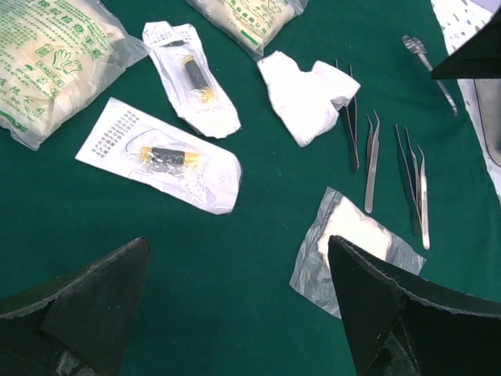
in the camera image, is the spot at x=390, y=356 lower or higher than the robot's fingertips lower
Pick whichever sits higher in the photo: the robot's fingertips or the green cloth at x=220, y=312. the robot's fingertips
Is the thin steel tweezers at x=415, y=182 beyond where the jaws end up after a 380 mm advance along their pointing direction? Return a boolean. false
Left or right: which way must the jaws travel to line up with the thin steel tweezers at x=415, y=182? right
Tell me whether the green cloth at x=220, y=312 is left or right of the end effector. left
